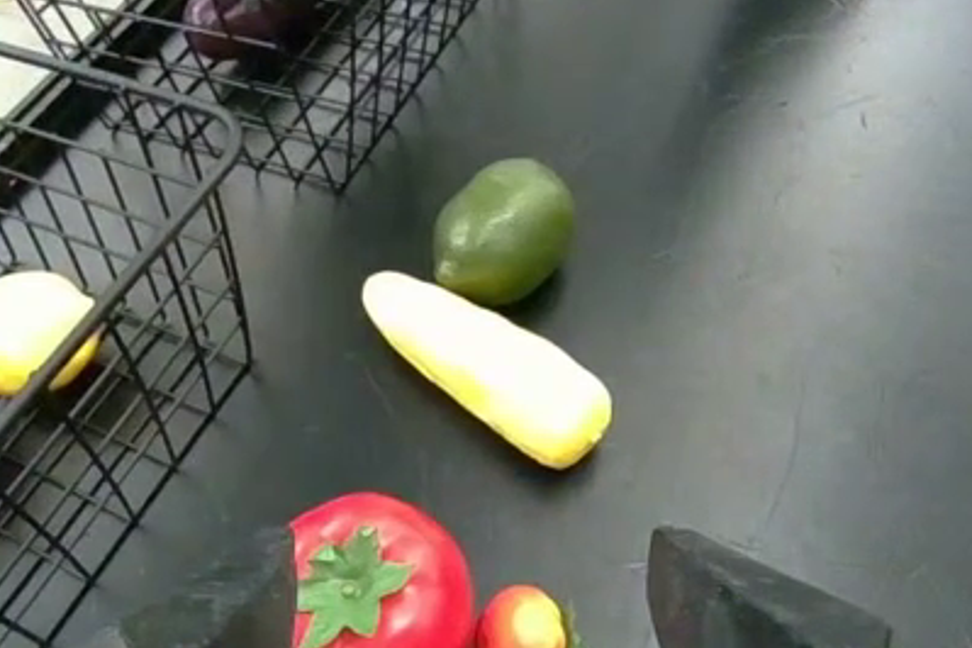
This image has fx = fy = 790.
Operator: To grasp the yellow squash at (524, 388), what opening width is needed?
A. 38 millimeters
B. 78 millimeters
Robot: A
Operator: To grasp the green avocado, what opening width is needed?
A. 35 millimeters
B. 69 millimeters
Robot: B
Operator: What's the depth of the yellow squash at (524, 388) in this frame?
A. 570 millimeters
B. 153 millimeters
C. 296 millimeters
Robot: C
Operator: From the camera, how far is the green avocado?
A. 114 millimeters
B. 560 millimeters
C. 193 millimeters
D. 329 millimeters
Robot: D
